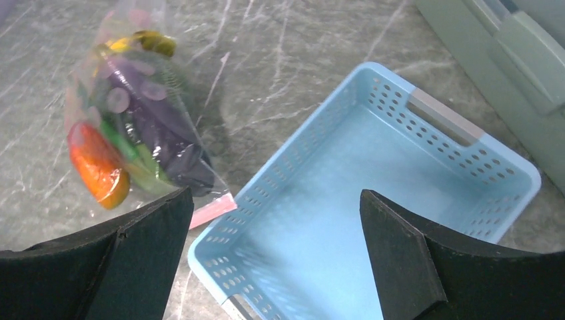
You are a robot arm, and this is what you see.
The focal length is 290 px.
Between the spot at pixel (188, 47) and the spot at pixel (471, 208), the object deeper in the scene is the spot at pixel (188, 47).
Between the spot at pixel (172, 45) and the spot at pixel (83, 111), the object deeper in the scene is the spot at pixel (172, 45).
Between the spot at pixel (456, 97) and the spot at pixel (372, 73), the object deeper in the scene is the spot at pixel (456, 97).
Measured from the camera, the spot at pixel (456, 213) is 33.9cm away.
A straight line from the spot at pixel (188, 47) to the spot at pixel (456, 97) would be 41.6cm long.
